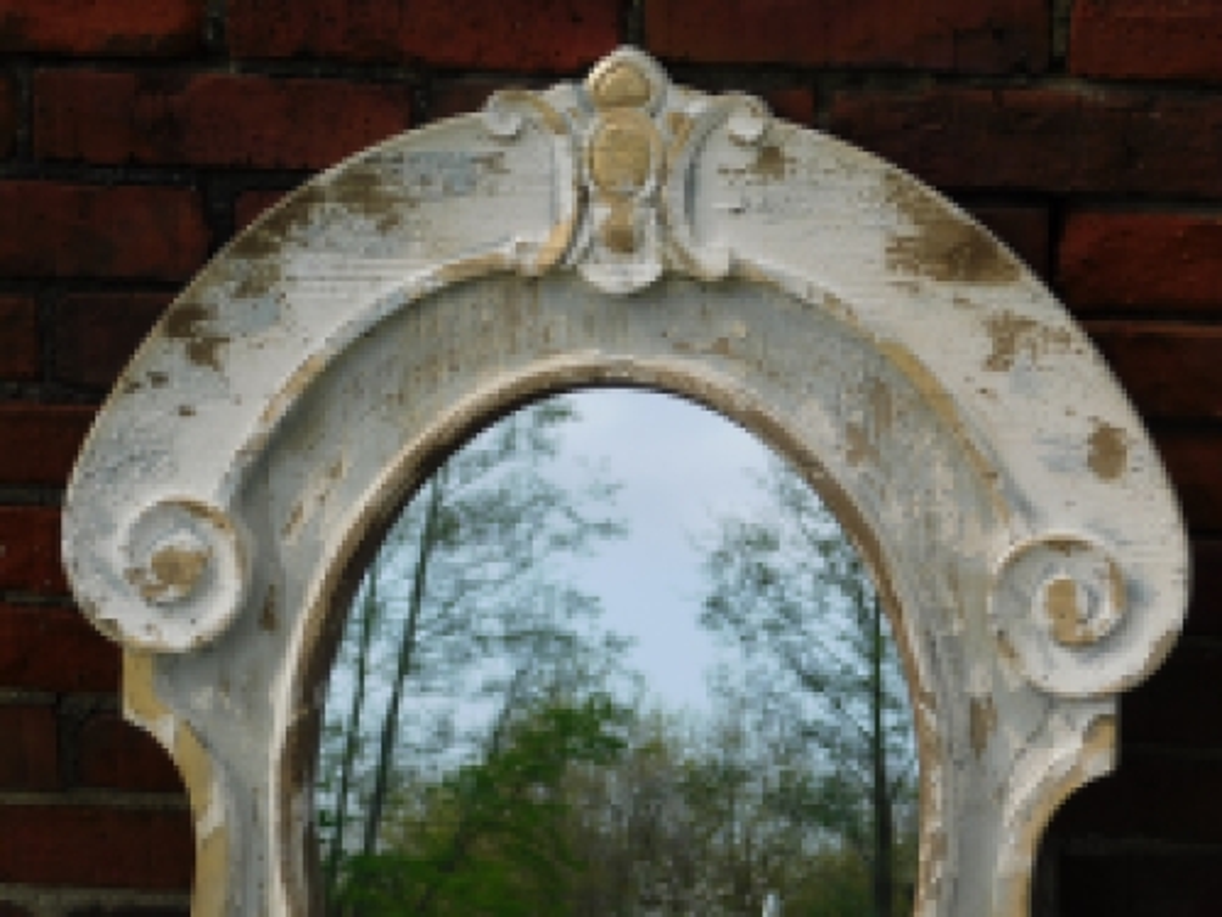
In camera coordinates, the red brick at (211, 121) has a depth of 57.8 in.
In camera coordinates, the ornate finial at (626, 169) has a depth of 52.9 in.
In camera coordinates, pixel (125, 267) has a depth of 58.2 in.
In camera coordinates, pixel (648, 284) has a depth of 52.9 in.
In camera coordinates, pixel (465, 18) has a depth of 57.3 in.
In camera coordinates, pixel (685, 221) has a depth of 52.9 in.
